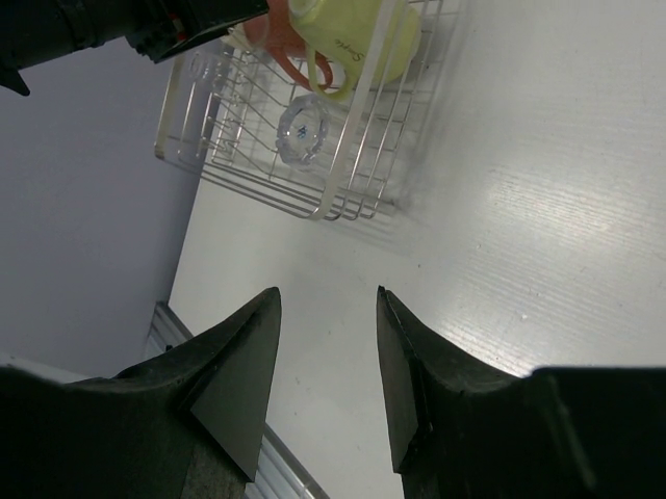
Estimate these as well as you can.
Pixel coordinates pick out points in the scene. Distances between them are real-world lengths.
Calculate the distance from pixel column 346, row 24 to pixel column 230, row 449. ~34.9 centimetres
how much farther is pixel column 470, row 351 compared to pixel column 253, row 364 ~24.6 centimetres
Checking: how far is pixel column 177, row 242 from my camera right now? ~80.0 centimetres
Say the depth of pixel column 346, row 24. ~34.5 centimetres
In this image, which is closer: pixel column 56, row 341 or pixel column 159, row 378? pixel column 159, row 378
